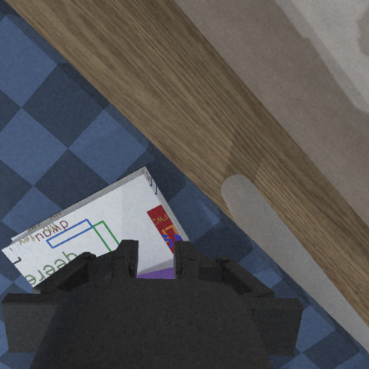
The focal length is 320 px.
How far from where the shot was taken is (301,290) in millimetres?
315

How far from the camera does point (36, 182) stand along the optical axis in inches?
9.38

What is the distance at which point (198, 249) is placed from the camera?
10.64 inches

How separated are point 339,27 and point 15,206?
30.6 centimetres

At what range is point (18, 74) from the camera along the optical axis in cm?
21.1

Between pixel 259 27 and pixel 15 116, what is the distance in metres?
0.349

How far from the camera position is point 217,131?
0.880 m

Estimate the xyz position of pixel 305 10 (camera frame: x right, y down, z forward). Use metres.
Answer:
(0.112, -0.161, 0.303)

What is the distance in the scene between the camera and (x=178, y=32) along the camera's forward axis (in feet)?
2.578

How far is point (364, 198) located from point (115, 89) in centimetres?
64.6

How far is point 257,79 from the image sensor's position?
0.691 meters

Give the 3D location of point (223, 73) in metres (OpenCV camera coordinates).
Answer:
(0.099, -0.285, 0.828)

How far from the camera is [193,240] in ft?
0.875

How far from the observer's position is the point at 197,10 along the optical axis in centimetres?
64.6

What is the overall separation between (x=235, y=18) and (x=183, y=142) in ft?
1.393

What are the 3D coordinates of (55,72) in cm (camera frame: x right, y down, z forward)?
(-8.8, -7.6, 21.3)

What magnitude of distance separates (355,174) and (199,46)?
1.531ft
